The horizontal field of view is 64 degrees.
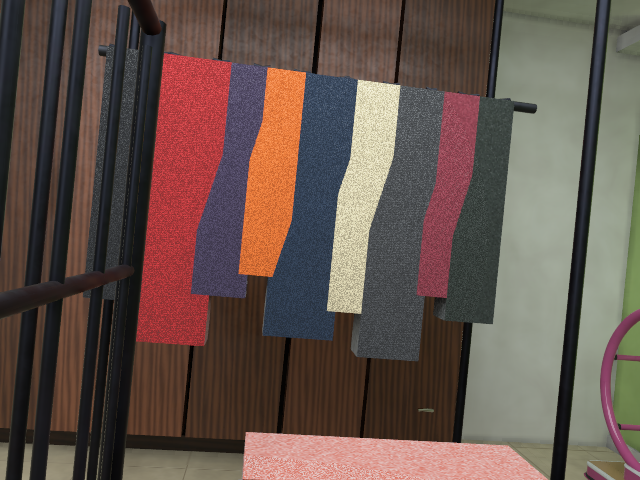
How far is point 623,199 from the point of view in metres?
3.337

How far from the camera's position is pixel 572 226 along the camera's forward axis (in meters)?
3.298

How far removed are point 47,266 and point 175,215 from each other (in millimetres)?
1151

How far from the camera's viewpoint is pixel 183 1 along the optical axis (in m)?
2.528

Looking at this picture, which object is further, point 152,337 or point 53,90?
point 152,337

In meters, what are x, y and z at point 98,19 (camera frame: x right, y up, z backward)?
(-1.069, 1.064, -2.482)

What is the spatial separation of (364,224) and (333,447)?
0.774 metres

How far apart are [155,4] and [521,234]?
247.5 cm

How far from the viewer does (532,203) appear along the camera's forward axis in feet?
10.708

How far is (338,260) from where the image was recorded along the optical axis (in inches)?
69.47

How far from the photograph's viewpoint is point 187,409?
9.023ft

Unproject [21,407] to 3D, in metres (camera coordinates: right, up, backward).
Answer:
(-0.788, -0.442, -1.358)

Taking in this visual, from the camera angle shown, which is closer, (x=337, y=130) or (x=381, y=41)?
(x=337, y=130)

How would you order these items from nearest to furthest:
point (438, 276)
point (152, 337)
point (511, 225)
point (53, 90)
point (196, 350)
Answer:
point (53, 90)
point (152, 337)
point (438, 276)
point (196, 350)
point (511, 225)

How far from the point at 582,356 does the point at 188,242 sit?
2772mm

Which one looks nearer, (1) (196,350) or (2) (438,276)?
(2) (438,276)

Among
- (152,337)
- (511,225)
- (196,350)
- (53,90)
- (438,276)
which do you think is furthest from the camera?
(511,225)

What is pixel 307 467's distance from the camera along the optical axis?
113.0 centimetres

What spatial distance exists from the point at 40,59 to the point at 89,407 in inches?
83.36

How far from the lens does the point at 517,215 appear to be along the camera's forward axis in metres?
3.253

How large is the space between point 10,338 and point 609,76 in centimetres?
377.4

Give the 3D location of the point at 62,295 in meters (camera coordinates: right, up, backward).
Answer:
(-0.371, -0.080, -0.740)

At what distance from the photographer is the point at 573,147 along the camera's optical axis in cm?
329.2
